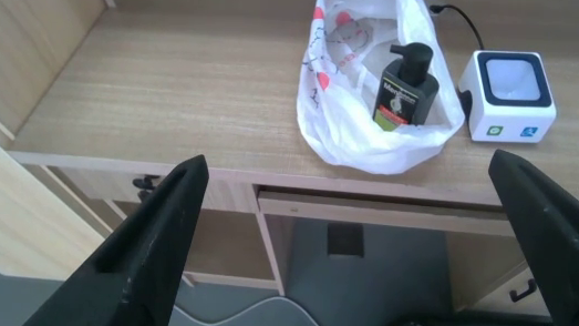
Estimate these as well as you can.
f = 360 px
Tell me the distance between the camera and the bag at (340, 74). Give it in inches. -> Along the camera's viewing axis, the bag at (340, 74) is 18.0 in out.
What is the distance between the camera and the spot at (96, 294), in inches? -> The spot at (96, 294) appears at a camera distance of 3.1 in.
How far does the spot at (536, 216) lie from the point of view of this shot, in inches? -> The distance between the lens and the spot at (536, 216) is 4.0 in.
